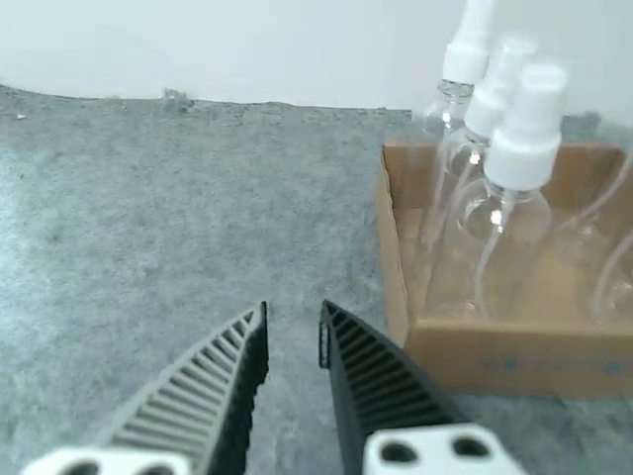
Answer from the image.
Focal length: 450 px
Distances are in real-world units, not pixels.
Measured point to point, the point at (255, 25) and the point at (406, 414) are 410 mm apart.
Ranking the point at (107, 214) and the box at pixel (495, 361) by depth, the farther comes out as the point at (107, 214).
Between the point at (406, 414) and the point at (554, 188), the lens is nearest to the point at (406, 414).
